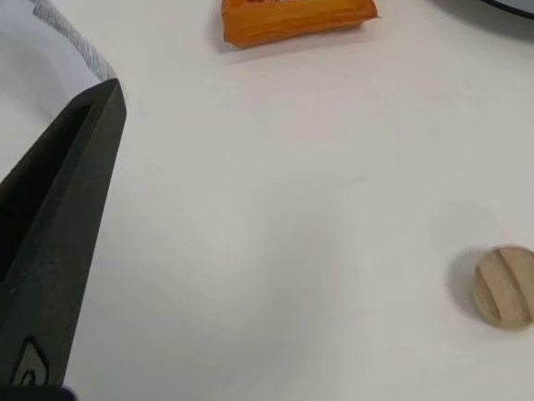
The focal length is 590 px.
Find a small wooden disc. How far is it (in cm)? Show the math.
Pixel: (513, 293)
Endpoints: (513, 246), (513, 329)
Apparent span = 329 - 246 = 83 px
True span ~ 3.3 cm
Distance from the camera = focal length * true span / apparent span = 590 * 3.3 / 83 = 23.5 cm
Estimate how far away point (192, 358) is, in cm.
27.1
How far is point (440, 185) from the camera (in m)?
0.29
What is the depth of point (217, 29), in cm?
36.0
